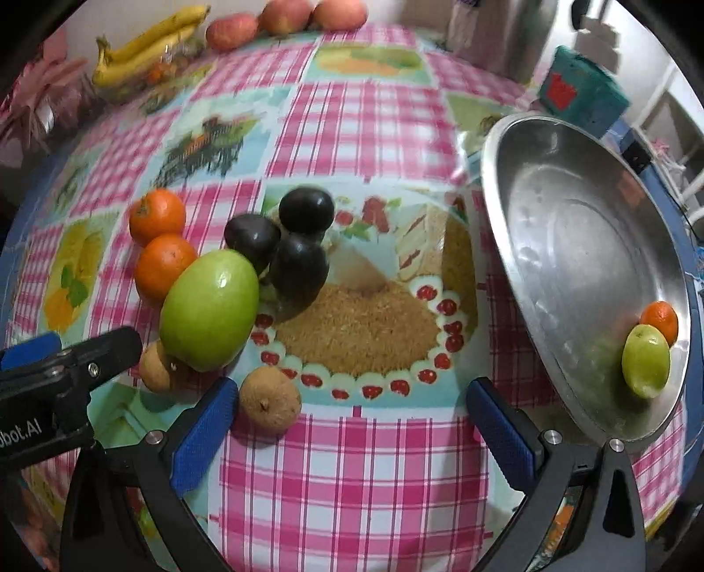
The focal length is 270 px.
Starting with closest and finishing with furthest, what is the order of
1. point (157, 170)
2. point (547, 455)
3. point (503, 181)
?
1. point (547, 455)
2. point (503, 181)
3. point (157, 170)

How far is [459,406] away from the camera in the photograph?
0.10m

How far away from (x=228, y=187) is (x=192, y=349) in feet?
0.34

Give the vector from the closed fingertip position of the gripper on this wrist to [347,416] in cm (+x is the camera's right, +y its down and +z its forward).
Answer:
(-0.2, 1.1, -2.4)

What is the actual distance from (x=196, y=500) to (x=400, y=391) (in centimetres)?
11.2

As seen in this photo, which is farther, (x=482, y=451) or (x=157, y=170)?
(x=157, y=170)

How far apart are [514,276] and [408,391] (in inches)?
2.49

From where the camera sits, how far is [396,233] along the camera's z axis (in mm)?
128

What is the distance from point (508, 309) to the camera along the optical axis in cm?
11.6

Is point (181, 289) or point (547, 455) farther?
point (181, 289)

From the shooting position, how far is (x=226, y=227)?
0.11m

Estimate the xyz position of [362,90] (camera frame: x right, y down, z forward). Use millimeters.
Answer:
(9, -168, 165)

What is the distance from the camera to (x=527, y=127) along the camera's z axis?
120mm

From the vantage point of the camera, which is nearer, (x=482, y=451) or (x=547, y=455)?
(x=547, y=455)

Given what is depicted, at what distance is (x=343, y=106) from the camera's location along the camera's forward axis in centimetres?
15.9

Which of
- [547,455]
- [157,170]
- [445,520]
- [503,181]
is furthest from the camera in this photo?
[157,170]

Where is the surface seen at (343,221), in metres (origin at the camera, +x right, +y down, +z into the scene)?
(-0.003, -0.040, 0.131)

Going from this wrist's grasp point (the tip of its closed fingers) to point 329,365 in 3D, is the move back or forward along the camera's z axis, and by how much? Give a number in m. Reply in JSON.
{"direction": "back", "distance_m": 0.018}

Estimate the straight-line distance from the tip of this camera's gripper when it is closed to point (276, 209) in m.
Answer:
0.10

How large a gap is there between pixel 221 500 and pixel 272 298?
100 millimetres

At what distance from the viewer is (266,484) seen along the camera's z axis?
0.306 ft

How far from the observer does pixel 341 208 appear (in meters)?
0.13

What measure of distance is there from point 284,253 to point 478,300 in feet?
0.29

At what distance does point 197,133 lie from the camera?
0.16 metres

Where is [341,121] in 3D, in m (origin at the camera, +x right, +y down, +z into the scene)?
(-0.006, -0.123, 0.153)

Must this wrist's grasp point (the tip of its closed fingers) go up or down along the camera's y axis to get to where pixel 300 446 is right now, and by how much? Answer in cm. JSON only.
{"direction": "down", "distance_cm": 2.4}

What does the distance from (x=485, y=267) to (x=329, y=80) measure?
19.7 centimetres
